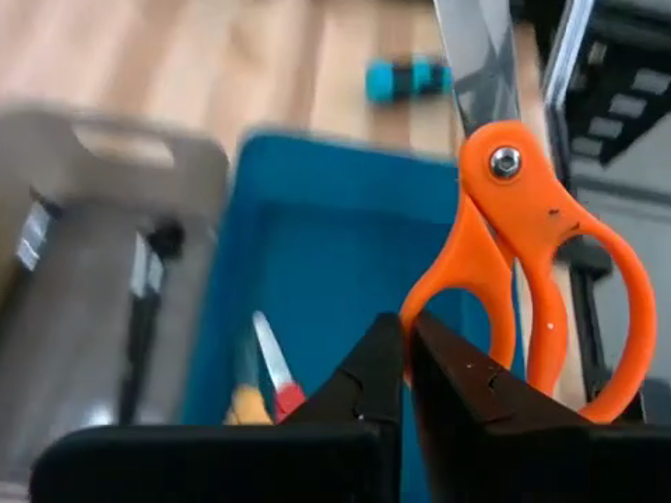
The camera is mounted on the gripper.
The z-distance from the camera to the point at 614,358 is 339 mm.
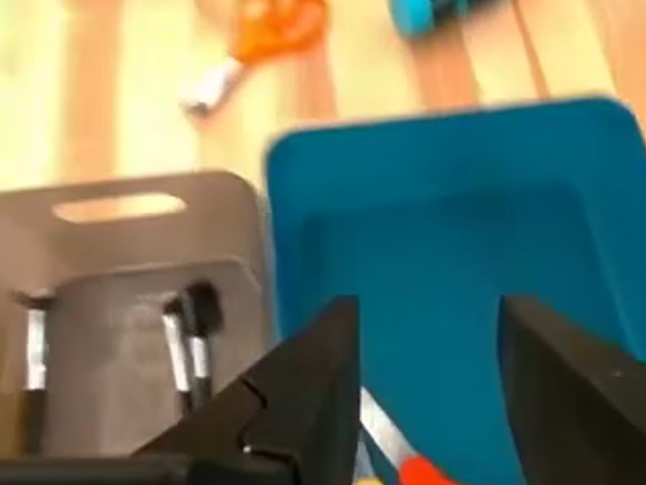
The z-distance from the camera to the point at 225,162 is 397 mm.
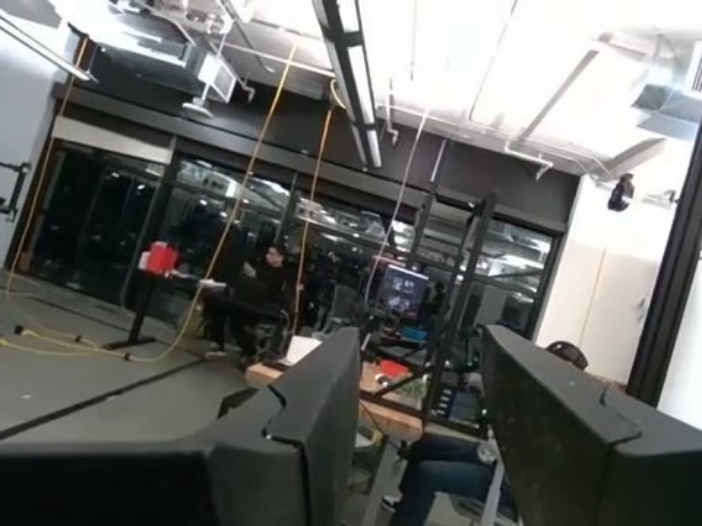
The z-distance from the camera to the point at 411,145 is 5434 mm.
